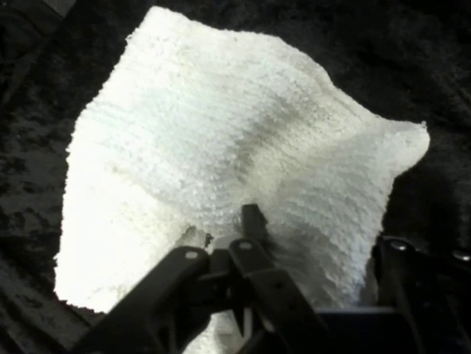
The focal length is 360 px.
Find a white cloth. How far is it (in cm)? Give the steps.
Location: (195, 123)
Endpoints: (69, 144), (381, 223)
Size in the image = sqrt((381 - 69)^2 + (223 - 144)^2) = 322 px
True size ≈ 13.0 cm
Depth = focal length * true size / size in the image = 360 * 13.0 / 322 = 14.5 cm
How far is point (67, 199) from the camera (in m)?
0.16
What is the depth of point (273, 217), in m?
0.14
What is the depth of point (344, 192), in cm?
13.5
